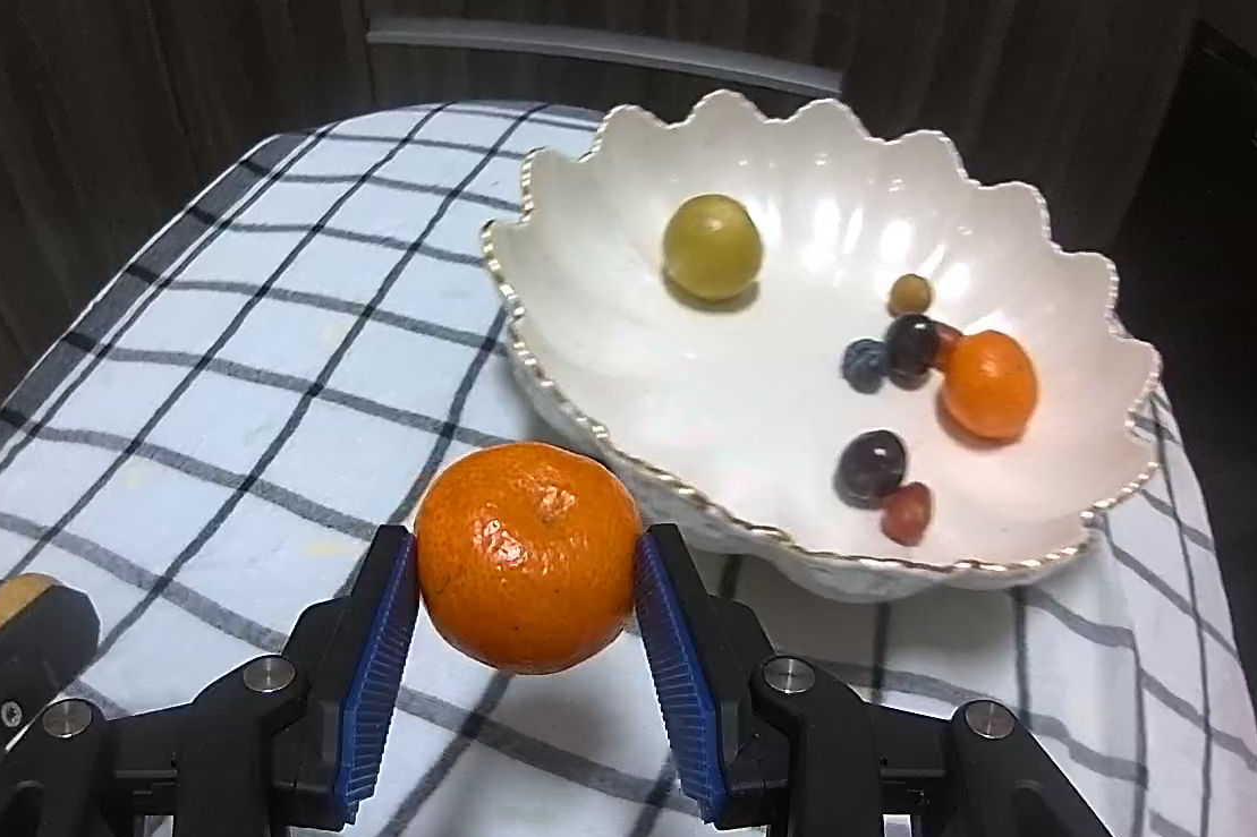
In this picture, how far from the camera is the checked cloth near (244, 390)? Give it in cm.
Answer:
28.9 centimeters.
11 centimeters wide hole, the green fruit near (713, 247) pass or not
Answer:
Yes.
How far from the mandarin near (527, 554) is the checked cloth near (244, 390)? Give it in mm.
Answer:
218 millimeters.
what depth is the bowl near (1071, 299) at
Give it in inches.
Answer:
9.9 inches.
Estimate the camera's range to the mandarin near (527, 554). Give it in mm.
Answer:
110 millimeters.
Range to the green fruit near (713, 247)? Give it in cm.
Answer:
29.7 centimeters.
